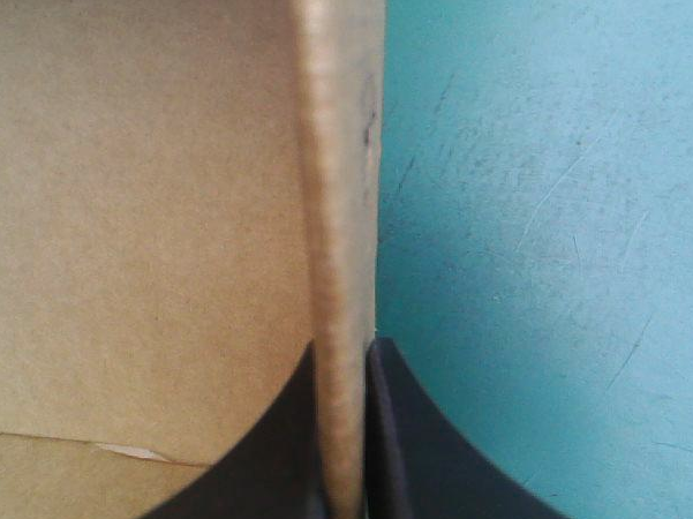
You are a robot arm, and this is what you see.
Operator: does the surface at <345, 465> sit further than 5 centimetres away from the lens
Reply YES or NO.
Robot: YES
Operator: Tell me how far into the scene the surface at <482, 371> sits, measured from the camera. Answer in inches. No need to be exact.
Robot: It's about 12 inches away.
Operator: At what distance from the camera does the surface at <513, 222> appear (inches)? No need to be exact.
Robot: I'd estimate 12 inches.
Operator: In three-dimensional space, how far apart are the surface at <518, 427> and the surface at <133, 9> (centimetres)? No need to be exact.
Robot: About 25 centimetres, straight-line.
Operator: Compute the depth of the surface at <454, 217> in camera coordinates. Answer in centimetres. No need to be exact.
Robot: Somewhere near 31 centimetres.
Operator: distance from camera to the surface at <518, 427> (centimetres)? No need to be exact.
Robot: It's roughly 29 centimetres from the lens.
